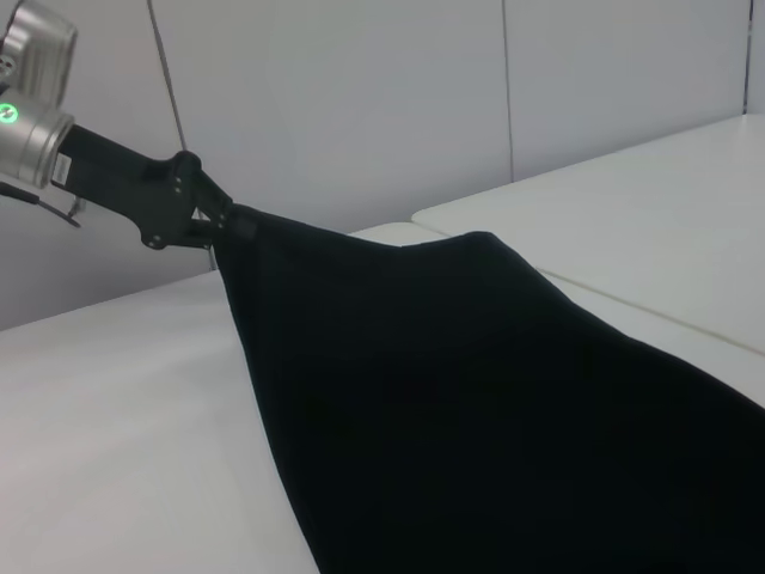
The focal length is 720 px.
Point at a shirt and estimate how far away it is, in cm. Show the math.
Pixel: (478, 396)
Edges: (254, 389), (732, 389)
Apparent span = 732 - 254 = 478 px
Physical span: about 28.9 cm
Depth = focal length * physical span / apparent span = 720 * 28.9 / 478 = 43.5 cm
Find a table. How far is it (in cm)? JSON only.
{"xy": [109, 396], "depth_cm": 51.0}
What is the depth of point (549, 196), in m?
0.821
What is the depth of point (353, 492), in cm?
36.3
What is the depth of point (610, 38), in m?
0.924
